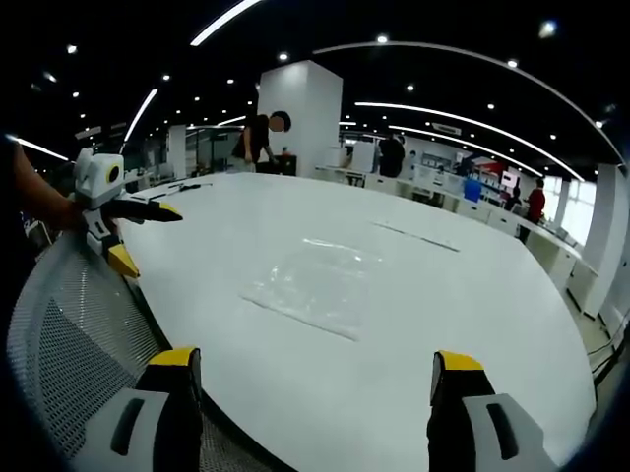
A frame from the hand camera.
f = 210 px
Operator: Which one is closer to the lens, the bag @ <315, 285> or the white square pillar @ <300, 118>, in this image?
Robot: the bag
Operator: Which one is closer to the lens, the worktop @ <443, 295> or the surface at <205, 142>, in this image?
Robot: the worktop @ <443, 295>
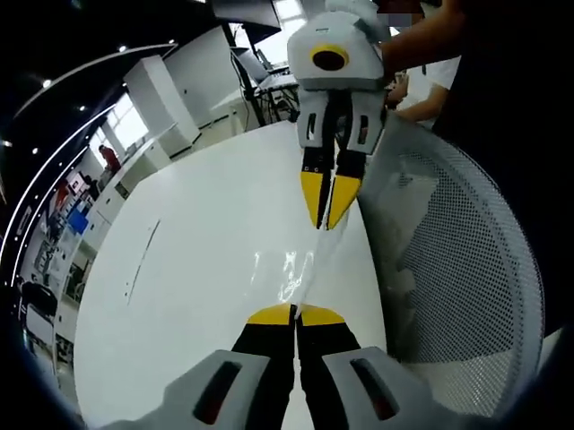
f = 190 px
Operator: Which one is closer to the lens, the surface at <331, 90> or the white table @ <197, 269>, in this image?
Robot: the surface at <331, 90>
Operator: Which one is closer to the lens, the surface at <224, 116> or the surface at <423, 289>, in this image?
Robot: the surface at <423, 289>
